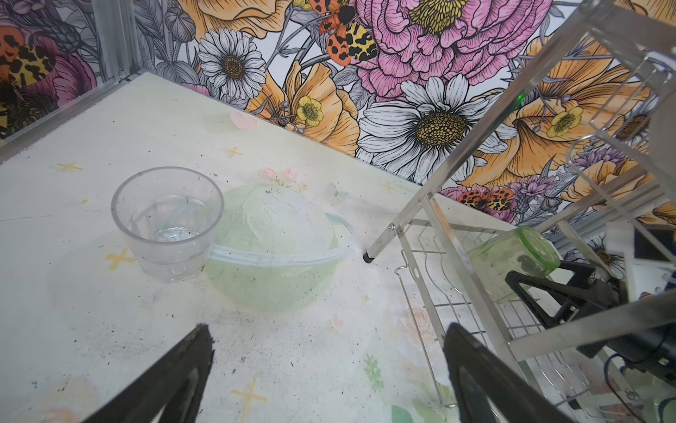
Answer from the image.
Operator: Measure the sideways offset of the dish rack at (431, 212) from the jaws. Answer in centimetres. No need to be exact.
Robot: 12 to the right
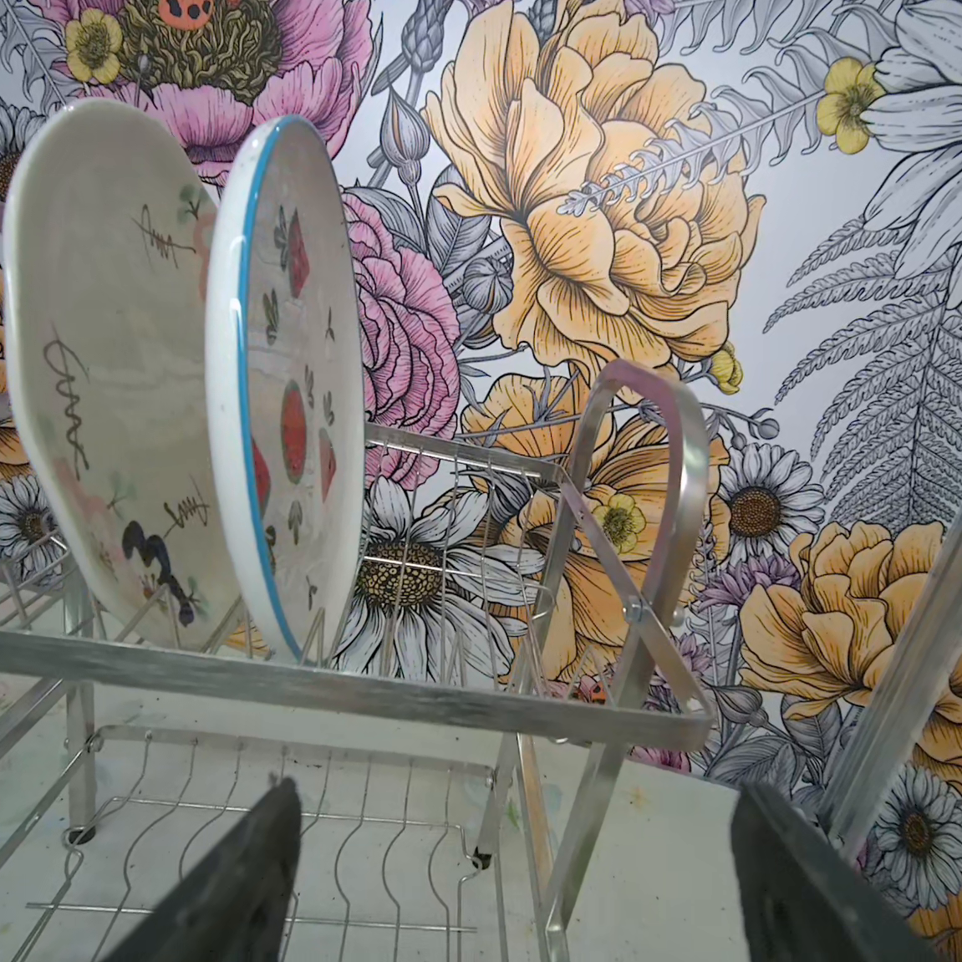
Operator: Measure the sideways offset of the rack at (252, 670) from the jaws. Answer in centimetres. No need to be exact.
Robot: 7 to the left
